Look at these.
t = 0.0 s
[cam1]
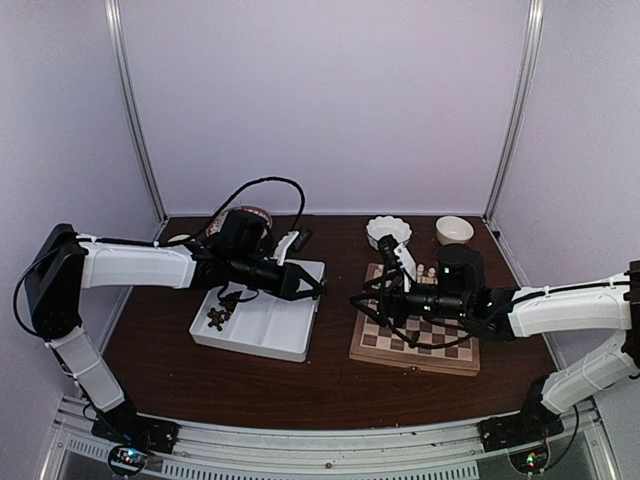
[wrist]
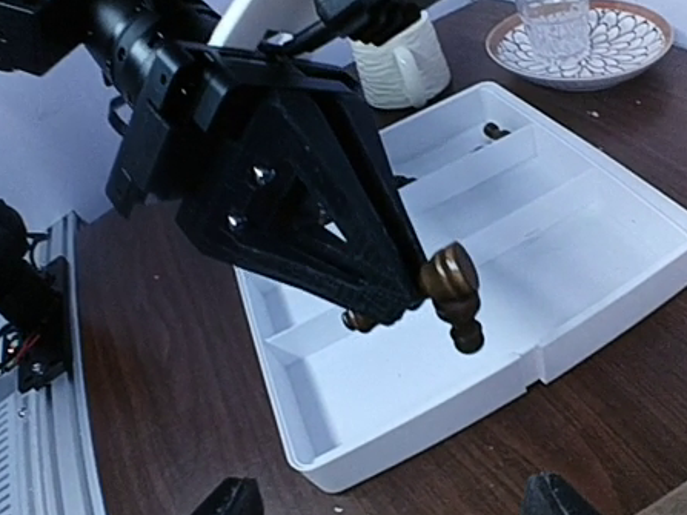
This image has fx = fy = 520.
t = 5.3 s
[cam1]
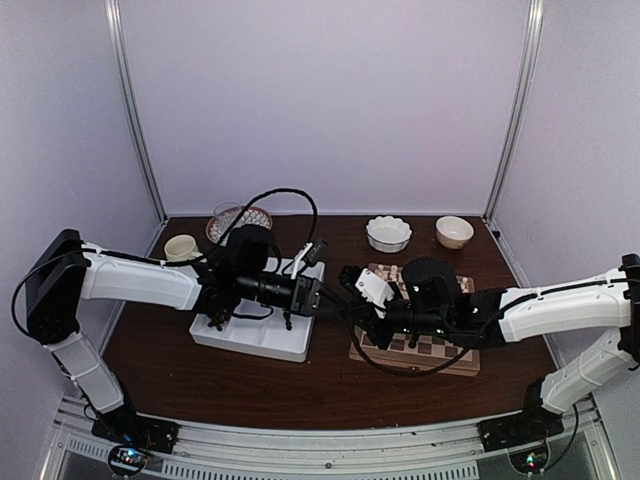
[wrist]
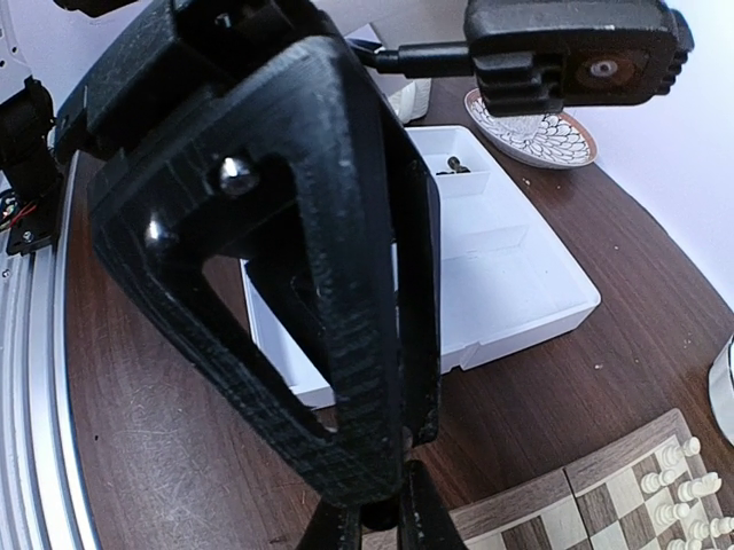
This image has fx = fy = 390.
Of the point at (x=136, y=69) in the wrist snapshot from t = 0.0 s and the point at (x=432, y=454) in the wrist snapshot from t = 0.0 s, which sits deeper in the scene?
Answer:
The point at (x=432, y=454) in the wrist snapshot from t = 0.0 s.
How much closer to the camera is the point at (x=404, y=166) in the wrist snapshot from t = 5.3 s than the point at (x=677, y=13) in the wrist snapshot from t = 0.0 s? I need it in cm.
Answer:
36.0cm.
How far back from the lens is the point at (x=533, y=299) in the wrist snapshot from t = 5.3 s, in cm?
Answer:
About 33.4cm.
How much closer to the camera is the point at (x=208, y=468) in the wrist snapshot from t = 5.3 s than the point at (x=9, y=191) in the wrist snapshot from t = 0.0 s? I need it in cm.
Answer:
40.7cm.
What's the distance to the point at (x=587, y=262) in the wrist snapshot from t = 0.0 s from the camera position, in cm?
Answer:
About 32.6cm.
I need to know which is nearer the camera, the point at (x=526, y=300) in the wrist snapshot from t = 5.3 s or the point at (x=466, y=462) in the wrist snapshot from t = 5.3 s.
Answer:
The point at (x=466, y=462) in the wrist snapshot from t = 5.3 s.
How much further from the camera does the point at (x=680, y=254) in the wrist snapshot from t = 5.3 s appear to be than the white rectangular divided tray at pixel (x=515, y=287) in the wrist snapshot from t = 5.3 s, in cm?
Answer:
About 8.1cm.
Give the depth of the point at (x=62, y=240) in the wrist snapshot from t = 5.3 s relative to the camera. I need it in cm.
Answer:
About 31.6cm.
